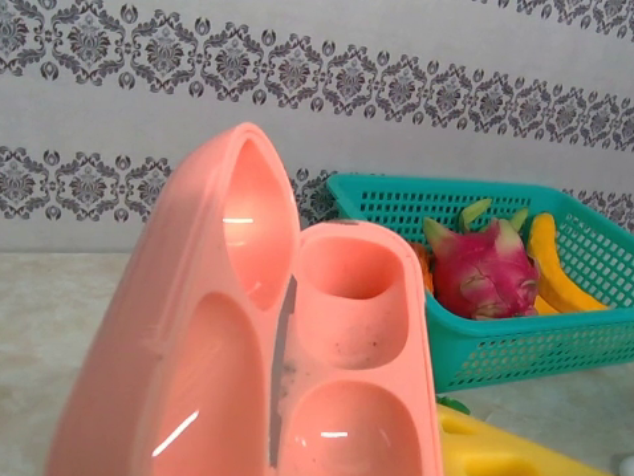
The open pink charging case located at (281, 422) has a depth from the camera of 6.3 cm.
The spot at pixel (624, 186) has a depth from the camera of 73.5 cm.
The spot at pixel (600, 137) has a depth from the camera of 67.2 cm.
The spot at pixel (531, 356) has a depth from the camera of 44.5 cm.
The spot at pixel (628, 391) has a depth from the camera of 50.4 cm.
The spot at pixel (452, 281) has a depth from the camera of 50.0 cm.
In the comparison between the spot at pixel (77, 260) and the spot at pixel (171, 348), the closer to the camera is the spot at pixel (171, 348).
